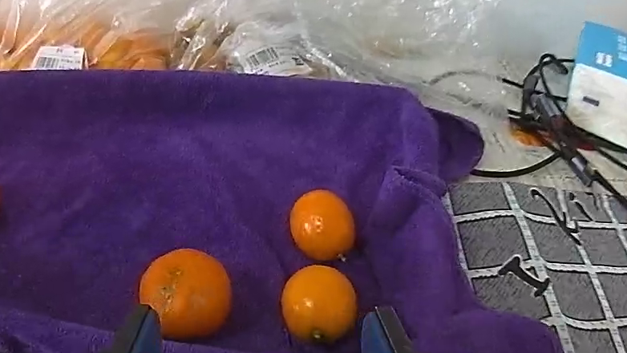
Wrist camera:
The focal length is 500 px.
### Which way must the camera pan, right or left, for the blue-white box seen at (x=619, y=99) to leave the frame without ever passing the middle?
left

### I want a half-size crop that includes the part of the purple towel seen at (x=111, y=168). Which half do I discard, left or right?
right

